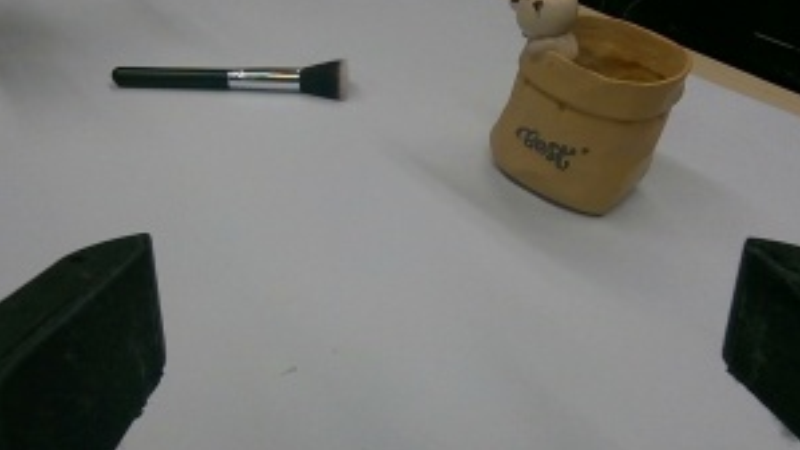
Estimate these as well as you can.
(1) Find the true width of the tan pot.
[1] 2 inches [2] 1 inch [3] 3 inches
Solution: 3
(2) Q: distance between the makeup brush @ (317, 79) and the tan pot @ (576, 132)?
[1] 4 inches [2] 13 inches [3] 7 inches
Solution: 3
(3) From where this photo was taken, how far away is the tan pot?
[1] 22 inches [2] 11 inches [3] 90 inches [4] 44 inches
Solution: 2
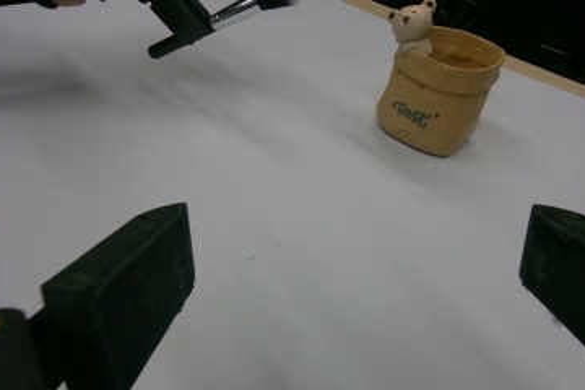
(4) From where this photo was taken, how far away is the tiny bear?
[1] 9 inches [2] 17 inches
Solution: 1
